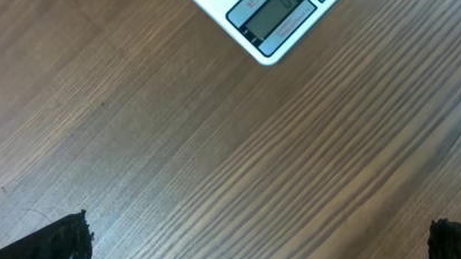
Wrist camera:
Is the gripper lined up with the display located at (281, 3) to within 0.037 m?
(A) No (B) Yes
B
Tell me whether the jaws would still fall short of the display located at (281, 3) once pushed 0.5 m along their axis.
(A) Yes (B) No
B
